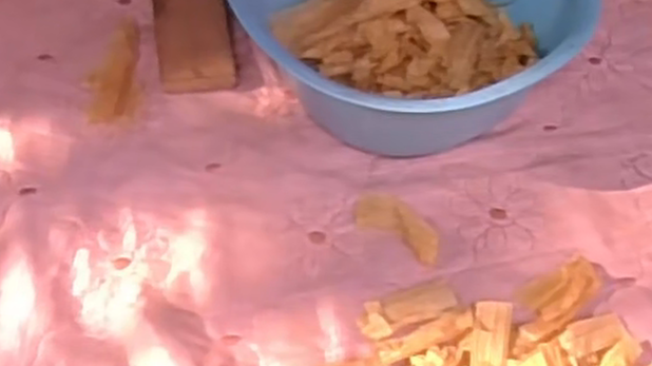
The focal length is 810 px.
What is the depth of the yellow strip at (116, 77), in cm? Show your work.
Edges: (125, 20), (120, 119)
True span: about 8.5 cm
Span in the image = sqrt((125 - 120)^2 + (119 - 20)^2) = 99 px
Distance from the camera = focal length * true span / span in the image = 810 * 8.5 / 99 = 69.5 cm
